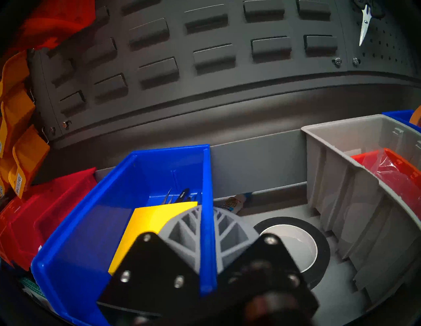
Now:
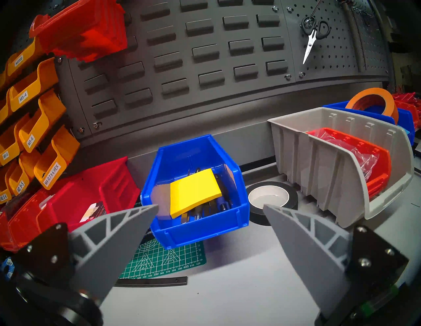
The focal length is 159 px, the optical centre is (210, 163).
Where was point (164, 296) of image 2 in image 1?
out of view
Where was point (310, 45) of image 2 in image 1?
[366, 22]
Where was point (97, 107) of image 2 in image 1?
[65, 102]
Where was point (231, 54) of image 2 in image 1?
[248, 20]
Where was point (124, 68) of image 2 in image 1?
[92, 49]
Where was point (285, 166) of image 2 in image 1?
[320, 201]
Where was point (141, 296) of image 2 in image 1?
out of view
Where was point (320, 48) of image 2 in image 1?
[377, 31]
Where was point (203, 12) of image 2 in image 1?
out of view
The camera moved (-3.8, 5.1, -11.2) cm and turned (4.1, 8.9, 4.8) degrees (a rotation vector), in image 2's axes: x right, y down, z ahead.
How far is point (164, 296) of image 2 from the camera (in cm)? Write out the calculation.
Match in image 1: out of view, so can't triangulate
Depth by eye ≈ 19.7 cm
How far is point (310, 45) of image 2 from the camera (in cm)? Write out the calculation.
Match in image 1: (366, 22)
Lens distortion: too large to triangulate
Depth by eye ≈ 28.8 cm
